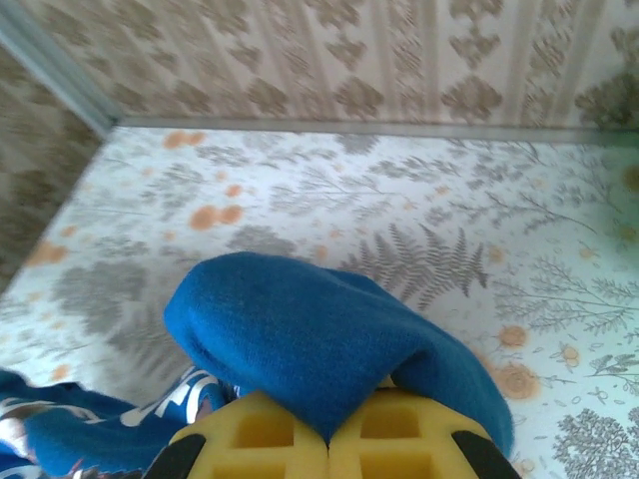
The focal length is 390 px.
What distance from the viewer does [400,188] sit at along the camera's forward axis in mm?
456

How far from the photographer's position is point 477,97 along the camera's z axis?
17.84 inches

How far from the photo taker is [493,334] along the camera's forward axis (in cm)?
35.2

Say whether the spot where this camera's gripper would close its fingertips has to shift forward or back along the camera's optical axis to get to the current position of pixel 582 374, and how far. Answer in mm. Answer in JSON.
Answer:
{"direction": "forward", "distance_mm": 225}

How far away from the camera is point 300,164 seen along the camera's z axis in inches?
20.45

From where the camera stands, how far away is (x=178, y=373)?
16.60 inches

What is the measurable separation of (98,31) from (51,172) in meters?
0.259

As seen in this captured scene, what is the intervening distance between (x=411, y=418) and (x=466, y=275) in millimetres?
340

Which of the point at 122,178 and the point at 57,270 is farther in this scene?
the point at 122,178

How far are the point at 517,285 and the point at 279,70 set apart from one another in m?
0.391

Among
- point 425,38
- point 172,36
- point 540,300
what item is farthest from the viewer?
point 172,36

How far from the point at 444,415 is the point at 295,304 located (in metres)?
0.034

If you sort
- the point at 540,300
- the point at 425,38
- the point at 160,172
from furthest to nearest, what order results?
the point at 160,172 > the point at 425,38 > the point at 540,300

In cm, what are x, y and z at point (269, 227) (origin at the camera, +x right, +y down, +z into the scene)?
(-6.6, -1.5, 48.3)

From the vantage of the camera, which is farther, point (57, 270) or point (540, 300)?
point (57, 270)

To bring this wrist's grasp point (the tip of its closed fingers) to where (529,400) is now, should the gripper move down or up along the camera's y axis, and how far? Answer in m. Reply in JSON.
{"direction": "down", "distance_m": 0.098}

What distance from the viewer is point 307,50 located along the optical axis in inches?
18.57

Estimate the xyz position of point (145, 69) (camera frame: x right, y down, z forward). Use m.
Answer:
(-0.274, -0.262, 0.597)

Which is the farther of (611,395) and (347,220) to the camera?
(347,220)

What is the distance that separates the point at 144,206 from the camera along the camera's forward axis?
56.6cm

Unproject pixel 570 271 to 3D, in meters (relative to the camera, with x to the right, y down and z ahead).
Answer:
(0.231, 0.030, 0.359)

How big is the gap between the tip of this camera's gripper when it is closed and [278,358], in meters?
0.026

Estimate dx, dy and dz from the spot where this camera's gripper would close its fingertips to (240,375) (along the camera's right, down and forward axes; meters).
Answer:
(-0.018, -0.008, -0.015)

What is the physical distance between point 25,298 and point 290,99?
47.0 centimetres

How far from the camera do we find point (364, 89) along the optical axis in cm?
49.7

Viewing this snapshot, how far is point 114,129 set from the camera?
72.4 centimetres
